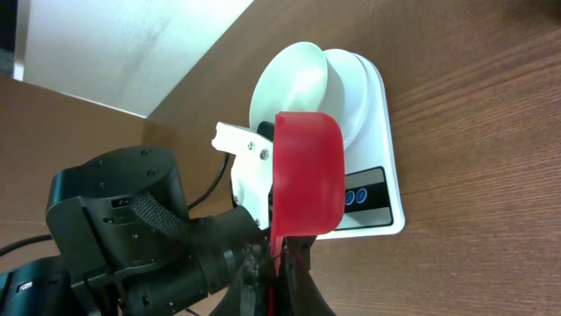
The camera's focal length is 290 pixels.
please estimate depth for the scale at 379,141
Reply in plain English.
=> The camera sees the scale at 379,141 at a depth of 27.8 centimeters.
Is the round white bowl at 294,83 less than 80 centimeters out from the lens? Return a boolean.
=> True
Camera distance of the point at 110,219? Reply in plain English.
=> The estimated depth of the point at 110,219 from the camera is 15.0 centimeters.
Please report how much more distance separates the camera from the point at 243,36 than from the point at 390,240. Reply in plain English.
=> The depth gap between the point at 390,240 and the farther point at 243,36 is 34.4 centimeters.
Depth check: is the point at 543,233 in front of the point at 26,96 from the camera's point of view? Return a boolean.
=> True
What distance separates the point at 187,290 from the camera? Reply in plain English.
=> Along the camera's viewing axis, the point at 187,290 is 19.1 centimeters out.
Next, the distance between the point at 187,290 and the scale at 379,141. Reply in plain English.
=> Measured in 3D, the distance from the point at 187,290 to the scale at 379,141 is 21.0 centimeters.
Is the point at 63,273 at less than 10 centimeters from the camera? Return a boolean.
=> False
